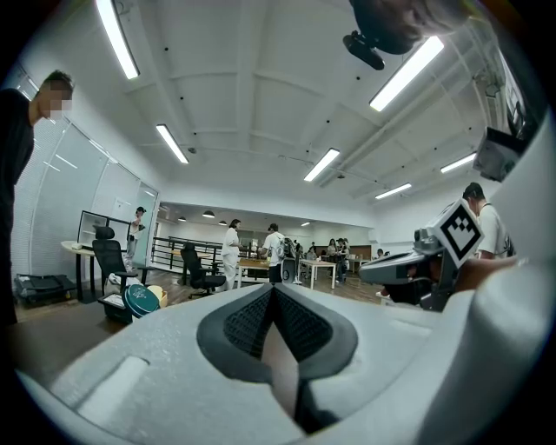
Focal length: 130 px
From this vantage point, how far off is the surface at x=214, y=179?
3.89 metres

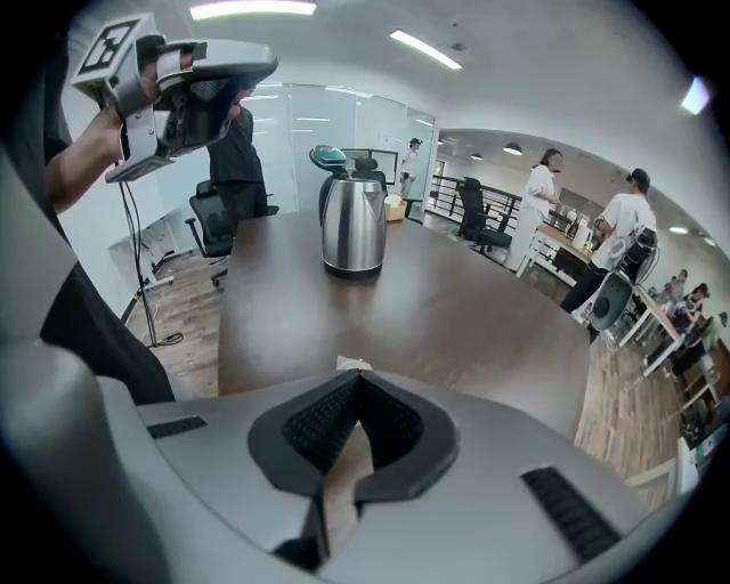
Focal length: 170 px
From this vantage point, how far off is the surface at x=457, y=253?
0.58 metres

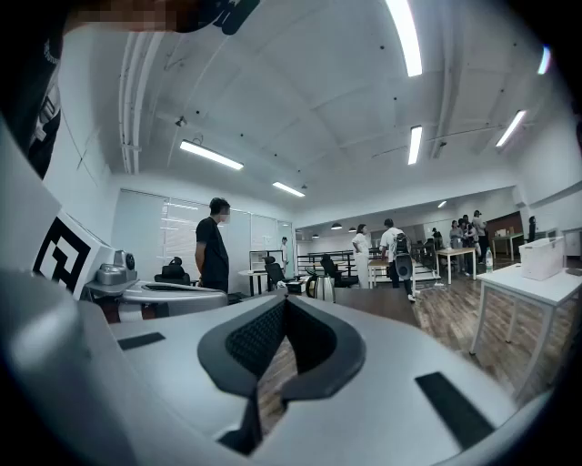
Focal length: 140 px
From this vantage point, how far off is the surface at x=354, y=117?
2.31 metres

